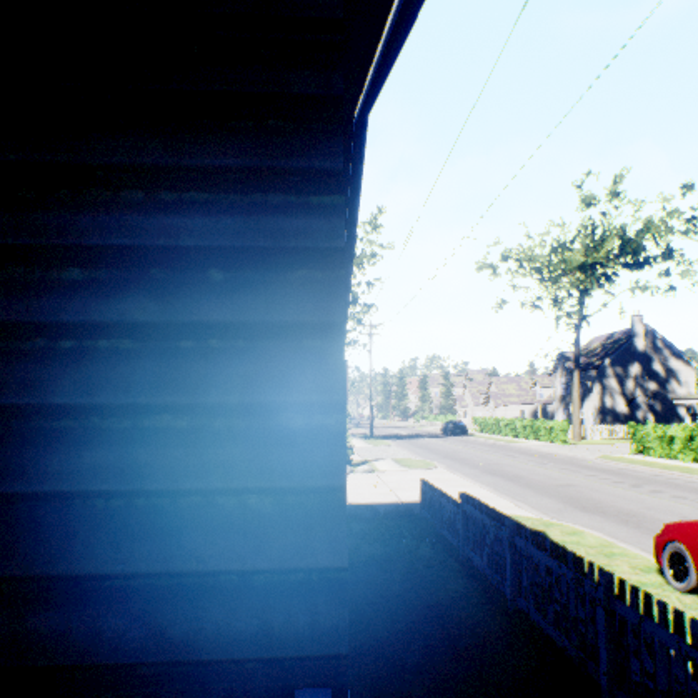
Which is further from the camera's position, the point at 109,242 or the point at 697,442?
the point at 697,442

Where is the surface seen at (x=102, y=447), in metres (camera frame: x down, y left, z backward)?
(0.28, 0.70, -1.51)

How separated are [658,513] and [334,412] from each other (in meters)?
15.5

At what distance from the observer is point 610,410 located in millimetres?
53558

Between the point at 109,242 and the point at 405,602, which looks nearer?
the point at 109,242

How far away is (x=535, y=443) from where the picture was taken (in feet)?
134

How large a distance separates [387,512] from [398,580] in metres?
4.95

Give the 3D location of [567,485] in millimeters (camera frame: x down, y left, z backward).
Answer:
(5027, -8009, -19287)

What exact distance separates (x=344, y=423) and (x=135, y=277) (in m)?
0.75

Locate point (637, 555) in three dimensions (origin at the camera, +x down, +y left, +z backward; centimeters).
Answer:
(386, -537, -973)

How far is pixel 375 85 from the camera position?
4982 millimetres

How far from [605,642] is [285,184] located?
524 centimetres

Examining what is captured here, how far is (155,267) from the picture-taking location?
1582mm

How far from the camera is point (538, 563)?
6.59m

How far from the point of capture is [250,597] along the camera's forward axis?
4.89ft

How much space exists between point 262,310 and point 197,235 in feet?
0.97

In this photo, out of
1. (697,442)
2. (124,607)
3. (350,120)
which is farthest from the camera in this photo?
(697,442)

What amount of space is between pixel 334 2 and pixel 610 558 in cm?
1042

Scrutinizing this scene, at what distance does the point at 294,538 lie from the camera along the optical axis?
4.98 ft

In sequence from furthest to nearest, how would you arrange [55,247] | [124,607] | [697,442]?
1. [697,442]
2. [55,247]
3. [124,607]

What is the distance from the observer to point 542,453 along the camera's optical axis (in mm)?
32454

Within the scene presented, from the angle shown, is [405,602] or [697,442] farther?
[697,442]

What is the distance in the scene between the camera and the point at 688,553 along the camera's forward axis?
299 inches
